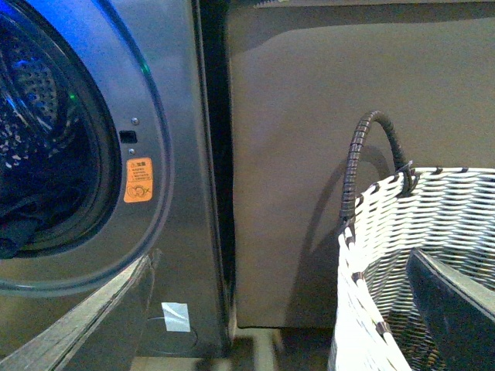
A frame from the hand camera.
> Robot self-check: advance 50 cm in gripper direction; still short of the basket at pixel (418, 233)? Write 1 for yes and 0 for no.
0
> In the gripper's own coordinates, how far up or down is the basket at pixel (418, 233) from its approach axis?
down 18.5 cm
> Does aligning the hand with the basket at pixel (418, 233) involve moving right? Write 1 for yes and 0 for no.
1
